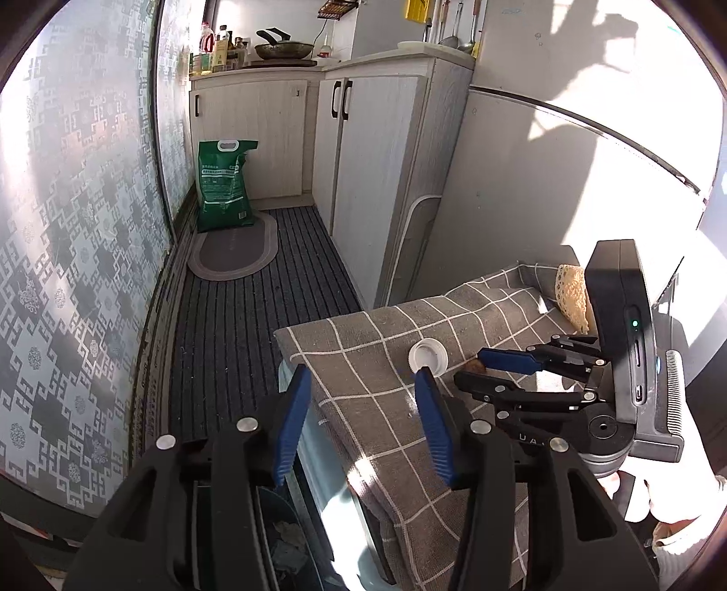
closest to lens, the spot at pixel (334, 243) or the spot at pixel (422, 163): the spot at pixel (422, 163)
depth to the spot at pixel (558, 376): 21.1 cm
the spot at pixel (412, 436) camera distance: 16.2 cm
estimated 3D distance, the spot at pixel (334, 243) to the spot at pixel (291, 261): 17.8 cm
camera range to the spot at pixel (291, 261): 102.0 cm
camera depth of the spot at pixel (182, 260): 87.6 cm
the spot at pixel (501, 157) depth (from camera): 33.1 cm
